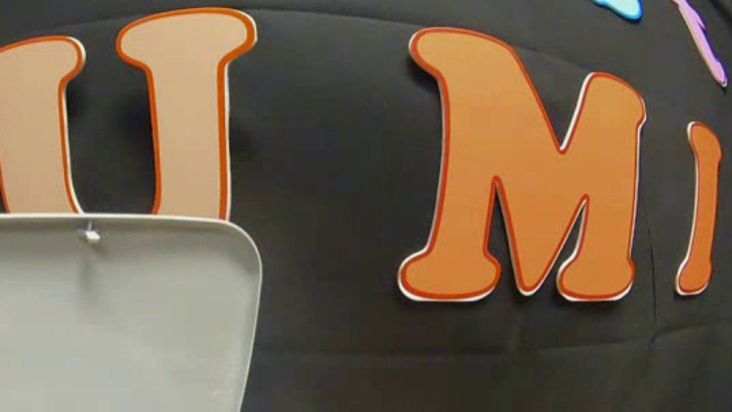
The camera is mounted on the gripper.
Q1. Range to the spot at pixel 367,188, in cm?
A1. 45

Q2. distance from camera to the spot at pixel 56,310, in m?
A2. 0.15

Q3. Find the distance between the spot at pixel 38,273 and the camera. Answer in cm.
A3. 14

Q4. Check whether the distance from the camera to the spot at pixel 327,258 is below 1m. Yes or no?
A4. Yes

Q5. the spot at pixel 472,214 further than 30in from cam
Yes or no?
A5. No

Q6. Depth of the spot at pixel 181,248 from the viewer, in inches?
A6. 8

